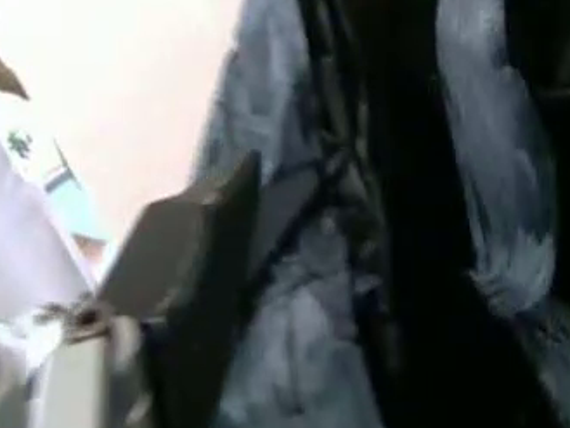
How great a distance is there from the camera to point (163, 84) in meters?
0.472

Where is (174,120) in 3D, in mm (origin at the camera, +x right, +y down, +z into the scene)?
(-89, -59, 487)

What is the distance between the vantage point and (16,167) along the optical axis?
4.017ft

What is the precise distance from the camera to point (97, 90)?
54.5 cm

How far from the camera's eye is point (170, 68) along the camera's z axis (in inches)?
17.97

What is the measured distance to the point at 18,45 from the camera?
1.975 ft

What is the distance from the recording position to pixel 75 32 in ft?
1.722

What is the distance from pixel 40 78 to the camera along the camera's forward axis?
60.7cm

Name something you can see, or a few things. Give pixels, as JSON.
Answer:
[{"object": "crinkled film", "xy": [546, 144]}]

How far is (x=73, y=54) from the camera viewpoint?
54.2 centimetres
